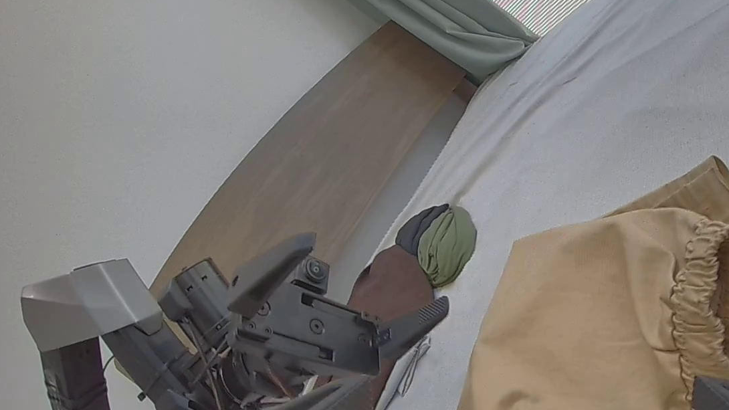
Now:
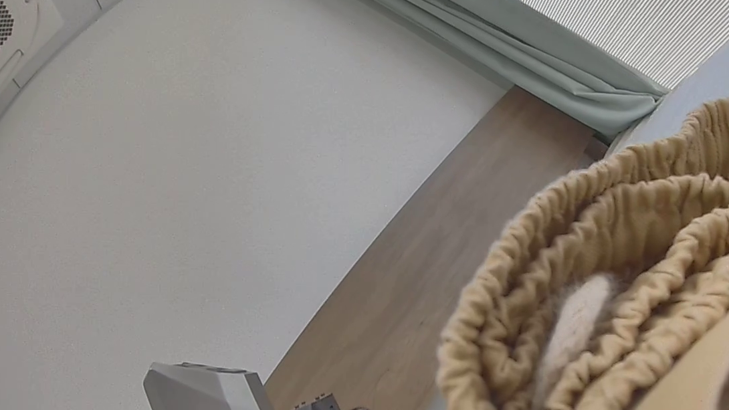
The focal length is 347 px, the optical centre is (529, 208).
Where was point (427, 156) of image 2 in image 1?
[295, 86]
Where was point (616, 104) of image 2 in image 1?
[488, 45]
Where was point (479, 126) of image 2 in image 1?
[349, 58]
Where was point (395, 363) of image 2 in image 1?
hidden
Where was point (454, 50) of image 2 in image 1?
out of view
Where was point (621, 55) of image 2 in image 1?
[499, 1]
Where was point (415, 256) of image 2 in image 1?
[277, 185]
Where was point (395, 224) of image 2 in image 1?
[258, 152]
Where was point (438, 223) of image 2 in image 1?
[301, 152]
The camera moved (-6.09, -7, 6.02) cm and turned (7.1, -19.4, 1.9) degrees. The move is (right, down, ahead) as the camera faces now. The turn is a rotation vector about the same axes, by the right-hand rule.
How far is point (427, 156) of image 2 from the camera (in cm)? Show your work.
In image 1: (295, 86)
Lens distortion: too large to triangulate
Depth by eye ≈ 117.8 cm
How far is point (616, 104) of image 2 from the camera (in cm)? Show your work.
In image 1: (488, 45)
Lens distortion: too large to triangulate
Depth by eye ≈ 120.3 cm
